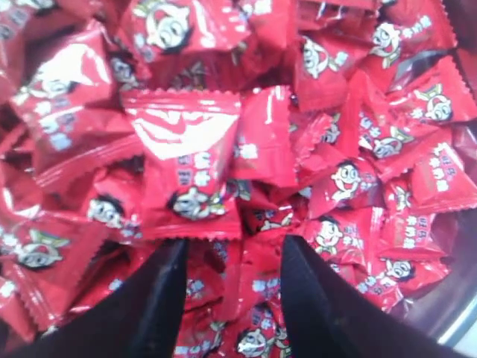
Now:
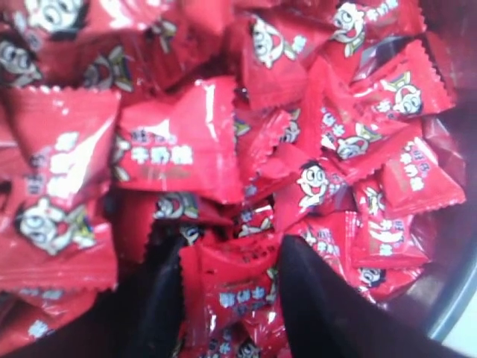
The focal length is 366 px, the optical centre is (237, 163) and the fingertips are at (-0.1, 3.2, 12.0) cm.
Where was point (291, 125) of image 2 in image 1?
[332, 127]
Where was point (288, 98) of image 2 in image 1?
[331, 104]
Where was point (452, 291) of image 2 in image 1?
[473, 295]
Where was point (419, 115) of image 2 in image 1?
[449, 122]
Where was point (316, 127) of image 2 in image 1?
[354, 130]
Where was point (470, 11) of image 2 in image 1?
out of view
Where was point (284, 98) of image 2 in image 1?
[327, 103]
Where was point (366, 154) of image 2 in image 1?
[399, 154]
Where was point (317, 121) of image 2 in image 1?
[356, 125]
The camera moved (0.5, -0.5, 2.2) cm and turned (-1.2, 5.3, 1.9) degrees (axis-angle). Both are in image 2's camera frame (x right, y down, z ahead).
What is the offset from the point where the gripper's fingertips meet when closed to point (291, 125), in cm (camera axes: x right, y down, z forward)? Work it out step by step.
Match in image 1: (332, 127)
Lens distortion: small
Corrected for the turn = (332, 127) rotated by (1.2, -5.3, -1.9) degrees = (295, 117)
Parallax in y = 117 - 125 = -8 px, too small to triangulate
Estimated depth ≈ 12.0 cm
Right of the camera = (x - centre x) × depth / focal length = (291 - 237) × 12.0 / 366 = 1.8 cm
Down from the camera = (y - centre y) × depth / focal length = (125 - 163) × 12.0 / 366 = -1.2 cm
Offset = (right, down, depth) - fingertips = (1.8, -1.2, 12.0) - (-0.1, 3.2, 12.0) = (1.9, -4.4, 0.0) cm
If I closed now, would that point be between the fingertips? no
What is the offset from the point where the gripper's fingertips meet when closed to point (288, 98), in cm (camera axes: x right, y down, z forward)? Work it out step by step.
Match in image 1: (331, 104)
Lens distortion: small
Corrected for the turn = (331, 104) rotated by (1.2, -5.3, -1.9) degrees = (294, 95)
Parallax in x = 294 - 288 = 6 px, too small to triangulate
Estimated depth ≈ 10.2 cm
Right of the camera = (x - centre x) × depth / focal length = (288 - 237) × 10.2 / 366 = 1.4 cm
Down from the camera = (y - centre y) × depth / focal length = (98 - 163) × 10.2 / 366 = -1.8 cm
Offset = (right, down, depth) - fingertips = (1.4, -1.8, 10.2) - (-0.1, 3.2, 12.0) = (1.5, -5.0, -1.8) cm
If I closed now, would that point be between the fingertips? no
